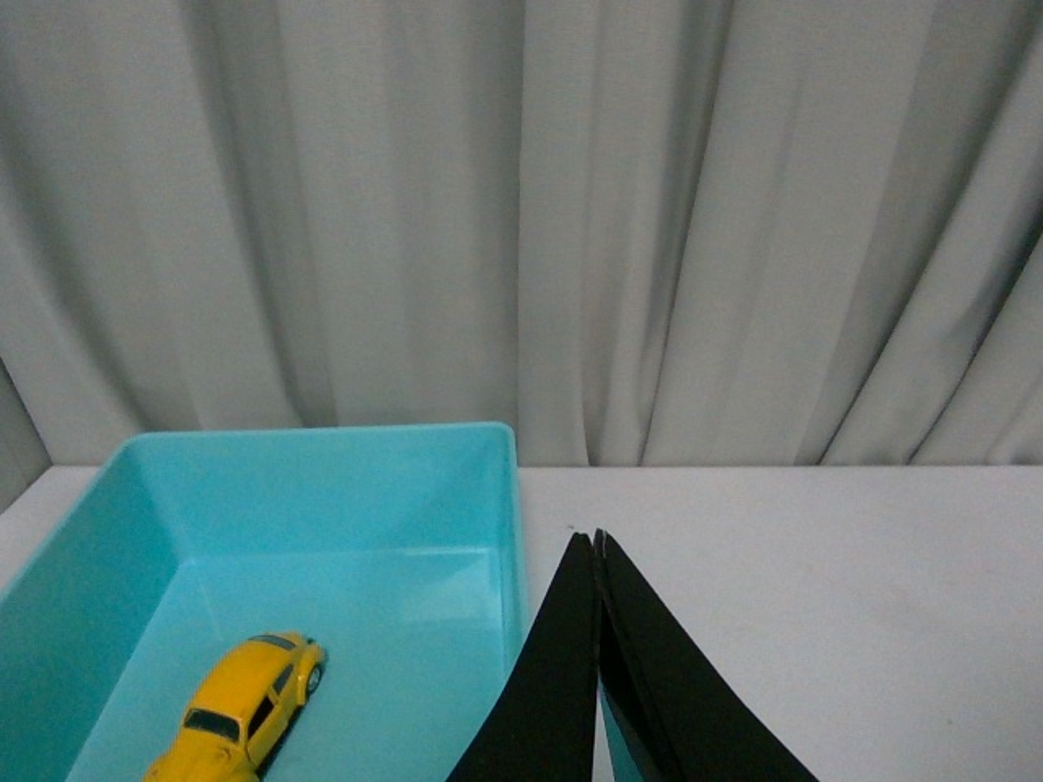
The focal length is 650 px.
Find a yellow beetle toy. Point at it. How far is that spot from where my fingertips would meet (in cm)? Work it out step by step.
Where the fingertips would meet: at (577, 537), depth ≈ 10.2 cm
Yellow beetle toy: at (240, 706), depth ≈ 31.0 cm
Ahead = object depth - fingertip depth = 31.0 - 10.2 = 20.8 cm
Right of the fingertips ≈ -14.4 cm
Down from the fingertips ≈ 12.5 cm
Total distance = √(ahead² + right² + down²) = √(20.8² + (-14.4)² + 12.5²) = 28.2 cm
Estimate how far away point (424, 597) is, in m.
0.43
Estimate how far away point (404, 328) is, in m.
0.46
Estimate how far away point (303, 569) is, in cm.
44.4
